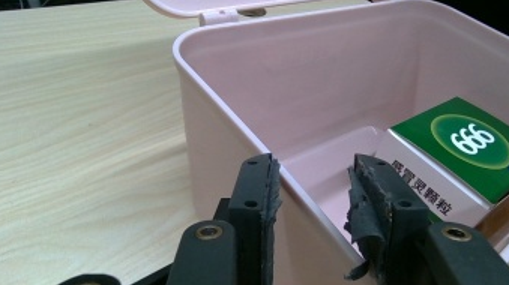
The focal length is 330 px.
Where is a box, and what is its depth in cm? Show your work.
Pixel: (464, 159)
Endpoints: (423, 112), (504, 199)
Size in the image = √((504 − 423)² + (199 − 112)²) = 119 px
Real size ≈ 7.7 cm
Depth = focal length × real size / size in the image = 330 × 7.7 / 119 = 21.4 cm
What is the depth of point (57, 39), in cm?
36.2
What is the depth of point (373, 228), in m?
0.080
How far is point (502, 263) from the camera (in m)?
0.060
